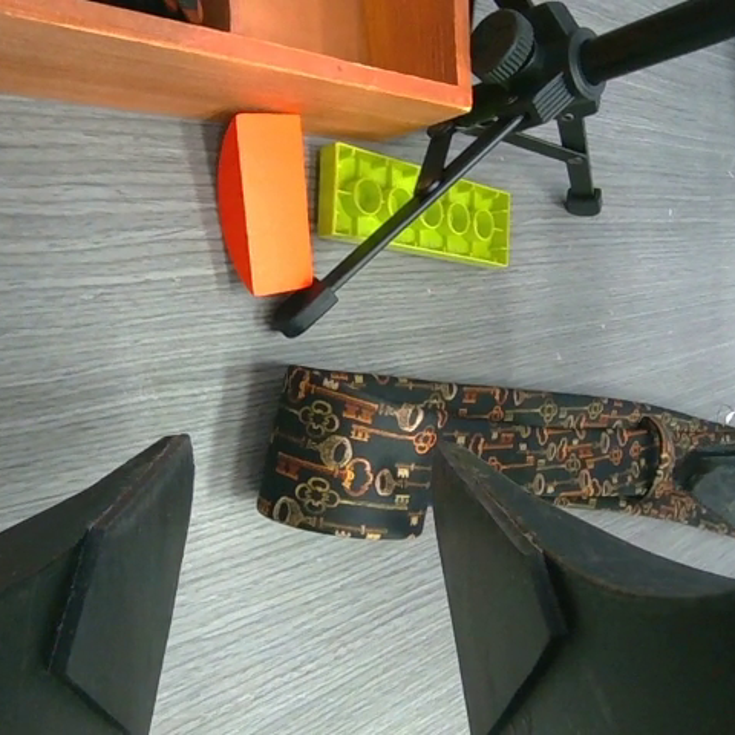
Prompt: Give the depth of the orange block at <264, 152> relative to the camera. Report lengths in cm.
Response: 20.1

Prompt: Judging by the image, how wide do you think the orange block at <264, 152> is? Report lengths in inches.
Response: 1.1

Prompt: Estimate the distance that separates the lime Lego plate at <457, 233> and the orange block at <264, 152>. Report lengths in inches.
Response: 3.8

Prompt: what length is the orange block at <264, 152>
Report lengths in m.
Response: 0.054

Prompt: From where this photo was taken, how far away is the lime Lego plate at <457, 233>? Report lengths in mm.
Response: 263

